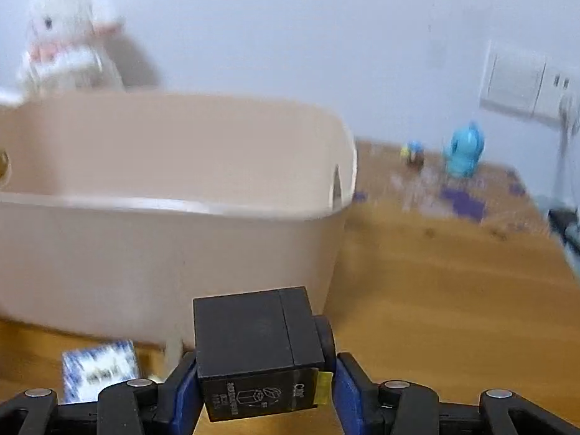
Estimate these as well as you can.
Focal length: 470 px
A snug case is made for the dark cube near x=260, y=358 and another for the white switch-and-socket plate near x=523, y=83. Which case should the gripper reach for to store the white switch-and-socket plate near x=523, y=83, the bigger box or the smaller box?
the bigger box
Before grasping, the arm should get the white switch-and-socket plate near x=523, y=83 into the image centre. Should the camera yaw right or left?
right
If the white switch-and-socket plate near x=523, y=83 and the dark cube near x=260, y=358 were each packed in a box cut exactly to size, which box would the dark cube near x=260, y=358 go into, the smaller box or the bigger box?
the smaller box
